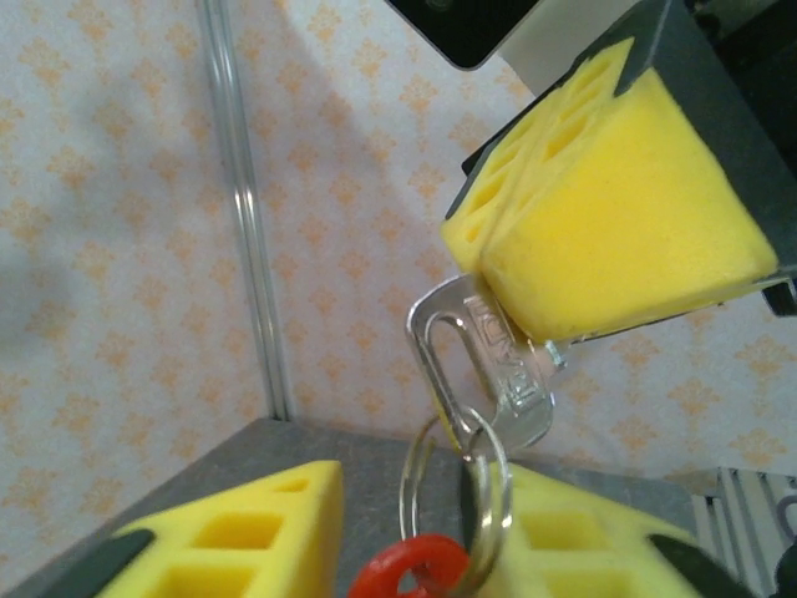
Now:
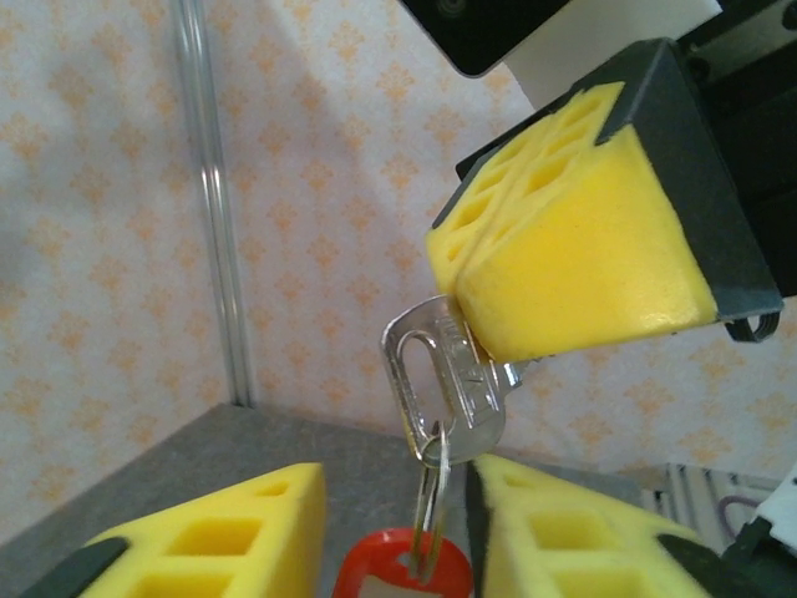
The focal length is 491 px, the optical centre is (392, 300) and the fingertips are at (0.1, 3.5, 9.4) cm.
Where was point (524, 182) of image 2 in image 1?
[541, 151]
